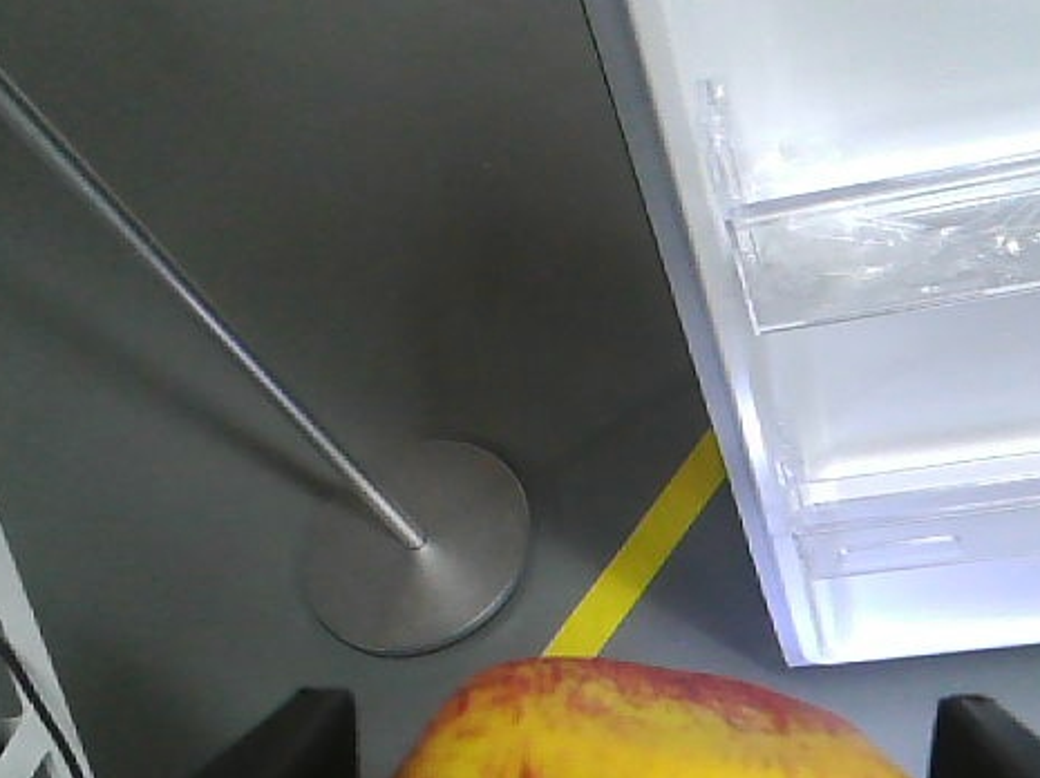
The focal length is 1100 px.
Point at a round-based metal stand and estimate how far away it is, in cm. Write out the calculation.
Pixel: (388, 598)
Opposite edges: (318, 615), (523, 490)
Size in pixels = √((523 − 318)² + (615 − 490)²) = 240 px
Actual size ≈ 26.9 cm
Distance = focal length × actual size ÷ size in pixels = 1100 × 26.9 ÷ 240 = 123.3 cm
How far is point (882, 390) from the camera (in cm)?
67.0
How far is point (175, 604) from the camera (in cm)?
133.9
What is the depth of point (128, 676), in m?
1.297
